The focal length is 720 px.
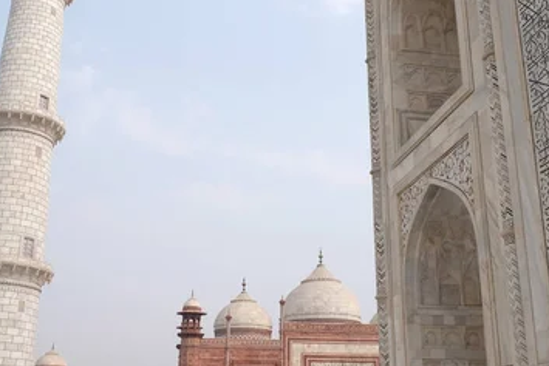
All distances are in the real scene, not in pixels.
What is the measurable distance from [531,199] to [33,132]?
49.9 ft

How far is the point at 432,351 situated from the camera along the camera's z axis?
9.32 m

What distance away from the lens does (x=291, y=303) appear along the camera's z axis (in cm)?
2894

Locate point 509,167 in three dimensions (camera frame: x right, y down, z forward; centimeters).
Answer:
(221, -15, 670)

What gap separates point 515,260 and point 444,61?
201 inches

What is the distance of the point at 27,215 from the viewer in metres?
18.1

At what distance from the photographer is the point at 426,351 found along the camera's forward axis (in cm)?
931

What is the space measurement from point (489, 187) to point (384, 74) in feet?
12.9

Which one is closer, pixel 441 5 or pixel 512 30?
pixel 512 30

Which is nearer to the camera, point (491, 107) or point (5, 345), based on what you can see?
point (491, 107)

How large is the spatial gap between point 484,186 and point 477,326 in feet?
8.96

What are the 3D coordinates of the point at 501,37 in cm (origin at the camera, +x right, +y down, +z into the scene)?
(225, -144, 702)

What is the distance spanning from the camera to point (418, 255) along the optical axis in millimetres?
9649

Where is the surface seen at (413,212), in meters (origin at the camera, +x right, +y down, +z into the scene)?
(1.88, 0.39, 9.67)

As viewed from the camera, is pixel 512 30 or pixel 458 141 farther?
pixel 458 141

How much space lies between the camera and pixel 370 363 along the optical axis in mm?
24871

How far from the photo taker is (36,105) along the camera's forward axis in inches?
747

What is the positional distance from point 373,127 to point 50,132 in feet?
35.7

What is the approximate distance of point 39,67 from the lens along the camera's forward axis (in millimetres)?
19517

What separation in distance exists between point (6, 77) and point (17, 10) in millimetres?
2312

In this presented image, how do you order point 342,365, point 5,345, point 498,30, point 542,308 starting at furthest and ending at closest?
point 342,365
point 5,345
point 498,30
point 542,308

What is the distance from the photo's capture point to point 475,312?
9567 millimetres

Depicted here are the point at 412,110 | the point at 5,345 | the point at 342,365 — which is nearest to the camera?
the point at 412,110
